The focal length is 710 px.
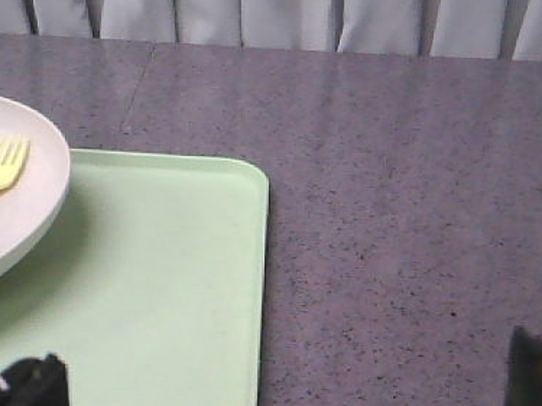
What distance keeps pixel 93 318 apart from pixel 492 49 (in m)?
0.528

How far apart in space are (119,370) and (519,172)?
1.154 ft

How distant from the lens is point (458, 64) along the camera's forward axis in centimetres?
74.2

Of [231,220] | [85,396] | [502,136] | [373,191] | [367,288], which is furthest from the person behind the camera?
[502,136]

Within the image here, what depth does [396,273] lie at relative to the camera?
44.7 centimetres

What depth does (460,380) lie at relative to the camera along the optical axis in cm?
37.5

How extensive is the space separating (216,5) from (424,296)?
0.423 meters

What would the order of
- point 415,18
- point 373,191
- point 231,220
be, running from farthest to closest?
point 415,18, point 373,191, point 231,220

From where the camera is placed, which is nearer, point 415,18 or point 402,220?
point 402,220

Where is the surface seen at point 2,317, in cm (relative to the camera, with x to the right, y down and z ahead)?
(-14.9, 6.3, 39.5)

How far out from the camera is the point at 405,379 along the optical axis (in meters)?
0.373

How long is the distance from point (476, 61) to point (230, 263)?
0.430 metres

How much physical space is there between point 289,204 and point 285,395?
0.574ft

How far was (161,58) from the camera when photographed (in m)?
0.715

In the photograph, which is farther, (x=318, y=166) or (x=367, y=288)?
(x=318, y=166)

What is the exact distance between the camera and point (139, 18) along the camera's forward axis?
746mm

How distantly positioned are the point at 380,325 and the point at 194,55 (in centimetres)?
41.2

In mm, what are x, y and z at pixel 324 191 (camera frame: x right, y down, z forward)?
(39, -8, 523)

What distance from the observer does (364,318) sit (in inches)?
16.18

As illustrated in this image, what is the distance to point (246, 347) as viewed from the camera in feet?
1.257

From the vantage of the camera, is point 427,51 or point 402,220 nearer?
point 402,220

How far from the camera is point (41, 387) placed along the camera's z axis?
0.103 meters

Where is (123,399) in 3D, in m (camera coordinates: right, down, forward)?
(-0.073, 0.097, 0.351)
